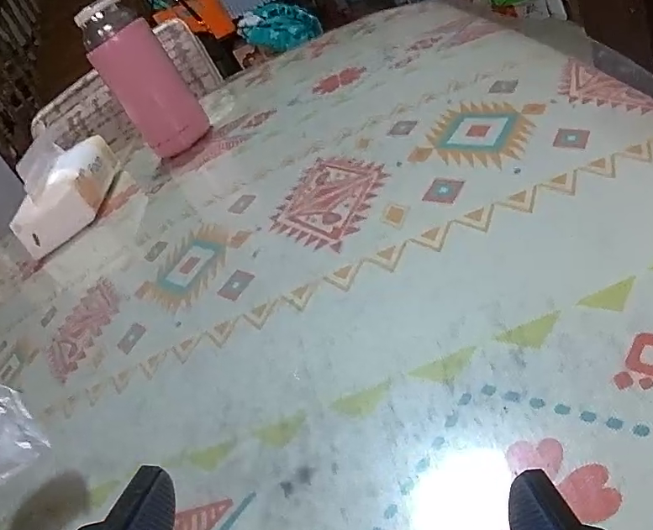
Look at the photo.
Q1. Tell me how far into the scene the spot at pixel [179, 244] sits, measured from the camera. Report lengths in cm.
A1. Somewhere near 34.0 centimetres.

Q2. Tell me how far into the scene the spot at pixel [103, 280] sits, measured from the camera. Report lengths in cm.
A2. Somewhere near 36.4 centimetres.

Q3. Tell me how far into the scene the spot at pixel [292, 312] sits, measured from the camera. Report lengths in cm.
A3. Somewhere near 22.6 centimetres.

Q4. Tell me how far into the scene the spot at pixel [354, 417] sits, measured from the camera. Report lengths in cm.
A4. Somewhere near 16.7 centimetres.

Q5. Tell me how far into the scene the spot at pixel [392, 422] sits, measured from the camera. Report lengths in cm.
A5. Somewhere near 15.9 centimetres.

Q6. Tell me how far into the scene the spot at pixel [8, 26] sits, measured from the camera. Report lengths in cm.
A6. Somewhere near 341.6 centimetres.

